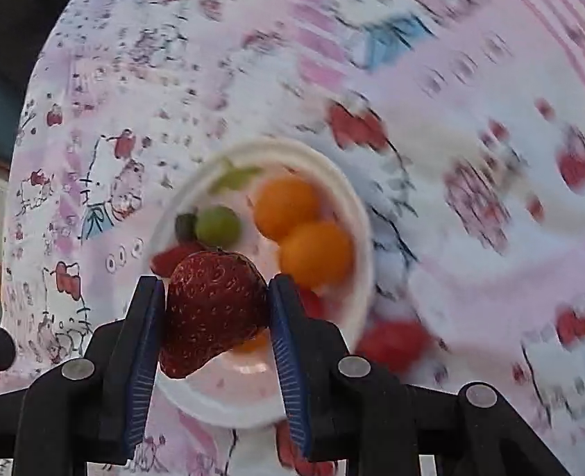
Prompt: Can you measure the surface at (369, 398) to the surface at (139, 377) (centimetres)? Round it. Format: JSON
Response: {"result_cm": 5}

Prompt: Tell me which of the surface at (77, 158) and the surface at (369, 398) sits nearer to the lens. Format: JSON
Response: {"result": "surface at (369, 398)"}

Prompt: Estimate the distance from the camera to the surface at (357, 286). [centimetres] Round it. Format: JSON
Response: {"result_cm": 24}

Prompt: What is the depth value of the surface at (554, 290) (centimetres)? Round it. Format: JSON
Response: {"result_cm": 18}

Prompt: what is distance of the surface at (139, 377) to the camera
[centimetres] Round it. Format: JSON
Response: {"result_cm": 8}

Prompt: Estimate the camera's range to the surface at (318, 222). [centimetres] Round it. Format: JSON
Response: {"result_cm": 27}

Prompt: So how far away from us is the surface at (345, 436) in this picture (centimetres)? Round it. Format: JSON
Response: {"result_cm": 7}

